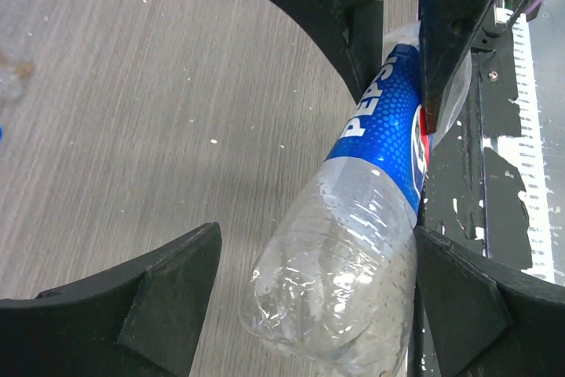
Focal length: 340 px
Is the blue label located at <382, 137> offset to the right relative to the end effector?
a. No
b. Yes
b.
Toward the blue-labelled bottle located at <326, 305> in the image: is the blue label located at <382, 137> moved up or down?
a. down
b. up
a.
Assess: does a 0.8 cm forward motion of the gripper take the fingertips past the blue label located at <382, 137>?
a. Yes
b. No
b.
